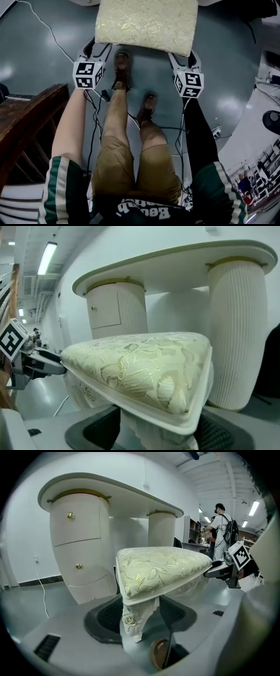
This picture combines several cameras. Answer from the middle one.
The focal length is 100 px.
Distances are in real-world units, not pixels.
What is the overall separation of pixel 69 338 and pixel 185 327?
5.571 ft

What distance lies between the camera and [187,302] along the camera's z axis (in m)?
0.685

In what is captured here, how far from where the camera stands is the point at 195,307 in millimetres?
655

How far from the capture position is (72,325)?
1414 mm

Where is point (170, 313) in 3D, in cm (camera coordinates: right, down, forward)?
(22.6, -18.9, 75.4)

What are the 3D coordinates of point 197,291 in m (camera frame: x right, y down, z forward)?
(0.393, -0.354, 0.648)

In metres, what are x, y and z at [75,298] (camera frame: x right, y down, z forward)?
(-0.846, -0.547, 1.256)

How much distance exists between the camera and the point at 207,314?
633mm

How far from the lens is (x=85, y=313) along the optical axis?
1183 mm

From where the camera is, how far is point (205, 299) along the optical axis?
623mm

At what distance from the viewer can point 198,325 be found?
664 mm

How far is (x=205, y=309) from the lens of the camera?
2.050 feet

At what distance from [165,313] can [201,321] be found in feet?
0.908

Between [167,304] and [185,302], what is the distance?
136 mm

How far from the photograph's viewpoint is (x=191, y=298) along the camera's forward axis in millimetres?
672
